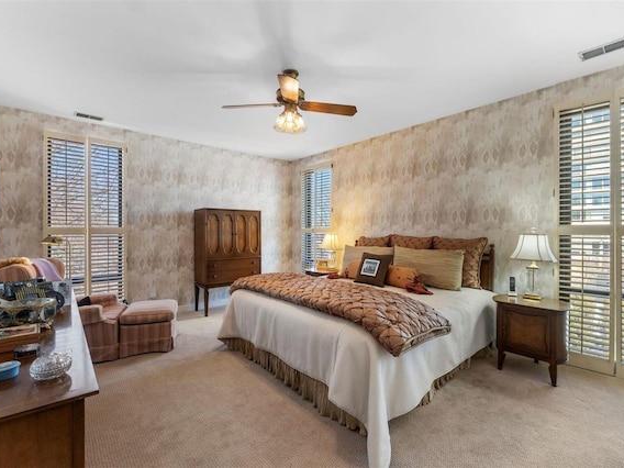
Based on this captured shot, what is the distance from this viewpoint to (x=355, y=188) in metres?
4.96

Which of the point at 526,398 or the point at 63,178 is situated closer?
the point at 526,398

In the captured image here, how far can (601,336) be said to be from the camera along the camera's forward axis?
8.79 feet

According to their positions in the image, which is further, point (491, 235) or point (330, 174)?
point (330, 174)

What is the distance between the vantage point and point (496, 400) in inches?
90.8

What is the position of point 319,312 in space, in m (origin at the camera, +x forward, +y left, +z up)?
(2.45, -0.06, -0.63)

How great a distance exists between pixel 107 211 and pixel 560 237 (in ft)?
17.9

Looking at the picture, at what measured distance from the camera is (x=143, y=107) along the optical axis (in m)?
3.58

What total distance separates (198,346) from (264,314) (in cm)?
117

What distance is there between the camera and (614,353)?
2.62m

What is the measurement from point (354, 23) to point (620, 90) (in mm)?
2464

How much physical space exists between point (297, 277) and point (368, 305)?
54.8 inches

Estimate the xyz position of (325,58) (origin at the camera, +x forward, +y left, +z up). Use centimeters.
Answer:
(253, -12, 145)

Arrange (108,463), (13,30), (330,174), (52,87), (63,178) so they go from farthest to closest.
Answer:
(330,174) > (63,178) > (52,87) > (13,30) > (108,463)

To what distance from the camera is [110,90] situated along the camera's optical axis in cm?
319

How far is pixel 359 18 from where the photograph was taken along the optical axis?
6.76 ft

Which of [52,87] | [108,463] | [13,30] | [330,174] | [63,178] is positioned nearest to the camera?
[108,463]

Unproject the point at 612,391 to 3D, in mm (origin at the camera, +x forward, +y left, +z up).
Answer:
(2400, -2428, -1273)

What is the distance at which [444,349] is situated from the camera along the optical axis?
2.41 metres

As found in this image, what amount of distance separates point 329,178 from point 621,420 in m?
4.49

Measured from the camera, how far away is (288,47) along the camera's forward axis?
239 centimetres

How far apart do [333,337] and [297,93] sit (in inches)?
76.8
